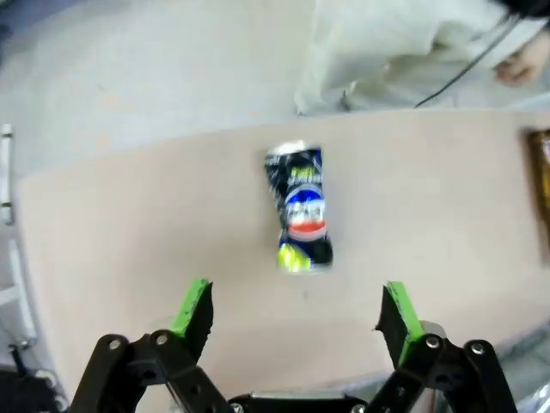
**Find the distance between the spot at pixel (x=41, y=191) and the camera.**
Approximately 0.291 meters.

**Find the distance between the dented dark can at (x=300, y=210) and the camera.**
Approximately 0.263 meters.

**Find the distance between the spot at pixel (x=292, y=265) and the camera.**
Approximately 0.256 meters.

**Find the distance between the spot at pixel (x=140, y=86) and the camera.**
Approximately 1.092 meters.

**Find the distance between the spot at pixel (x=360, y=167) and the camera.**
Approximately 0.304 meters.

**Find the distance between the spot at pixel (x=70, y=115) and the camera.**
Approximately 1.081 meters.

